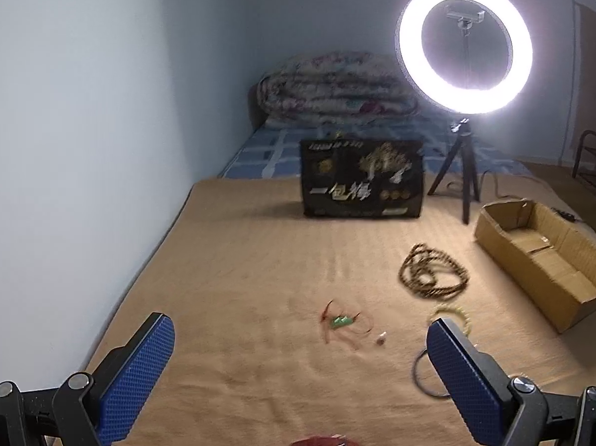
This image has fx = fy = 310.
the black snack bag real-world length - 9 inches.
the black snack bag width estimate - 6 inches.
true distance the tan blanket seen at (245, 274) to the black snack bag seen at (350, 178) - 10 inches.
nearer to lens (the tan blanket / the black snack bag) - The tan blanket.
